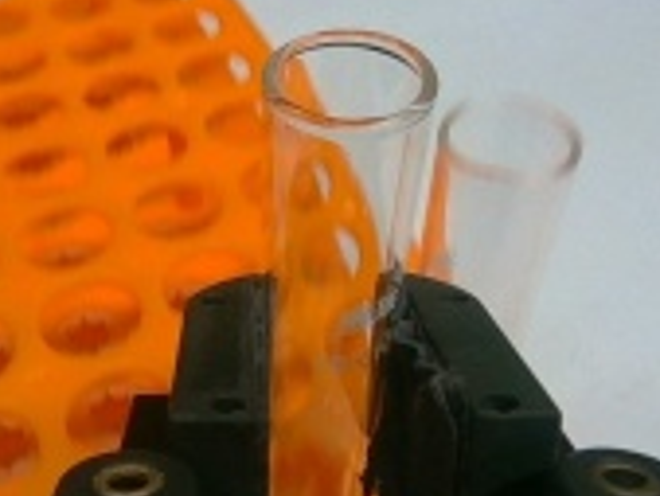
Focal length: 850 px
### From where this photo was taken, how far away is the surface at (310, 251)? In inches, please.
2.8

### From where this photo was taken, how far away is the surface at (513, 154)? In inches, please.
4.0

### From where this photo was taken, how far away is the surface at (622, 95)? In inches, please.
11.3

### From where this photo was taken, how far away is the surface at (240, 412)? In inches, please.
2.8

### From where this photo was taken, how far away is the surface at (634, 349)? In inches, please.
8.2

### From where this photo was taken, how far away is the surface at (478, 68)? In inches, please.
11.7

